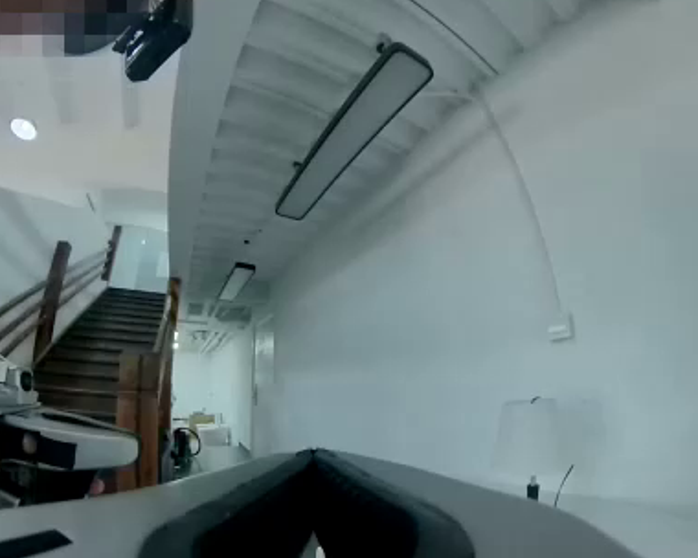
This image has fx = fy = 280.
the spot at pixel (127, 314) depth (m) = 3.34
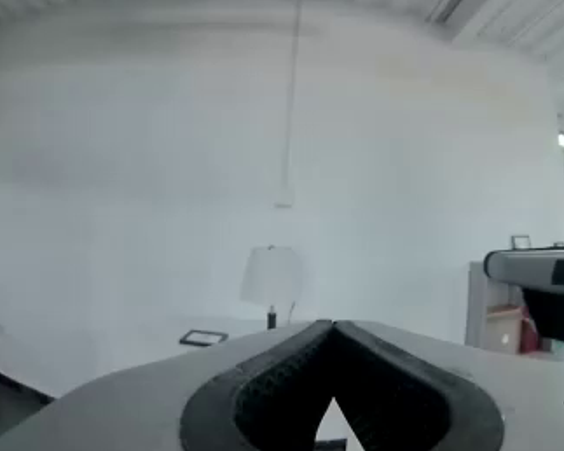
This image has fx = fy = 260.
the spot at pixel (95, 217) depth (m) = 1.26
